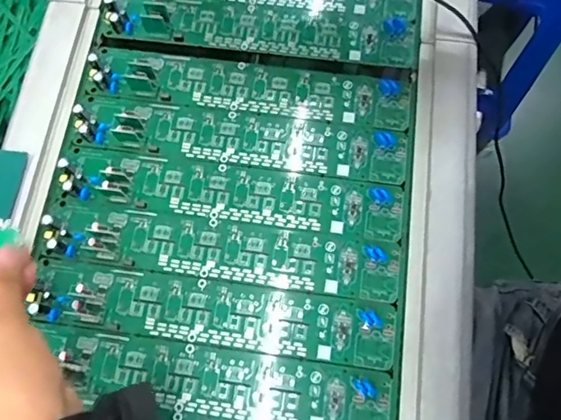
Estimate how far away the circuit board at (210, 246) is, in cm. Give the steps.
Edge pixels: (66, 225), (399, 273)
True size ≈ 26.1 cm
Size in the image = √((399 - 66)² + (273 - 225)²) = 336 px
Focal length ≈ 480 px
Distance from the camera = focal length × true size / size in the image = 480 × 26.1 / 336 = 37.3 cm
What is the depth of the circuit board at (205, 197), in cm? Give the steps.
Edge pixels: (58, 171), (402, 214)
True size ≈ 27.7 cm
Size in the image = √((402 - 58)² + (214 - 171)²) = 347 px
Distance from the camera = focal length × true size / size in the image = 480 × 27.7 / 347 = 38.3 cm
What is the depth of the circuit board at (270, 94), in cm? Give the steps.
Edge pixels: (88, 67), (410, 106)
True size ≈ 27.7 cm
Size in the image = √((410 - 88)² + (106 - 67)²) = 324 px
Distance from the camera = focal length × true size / size in the image = 480 × 27.7 / 324 = 41.0 cm
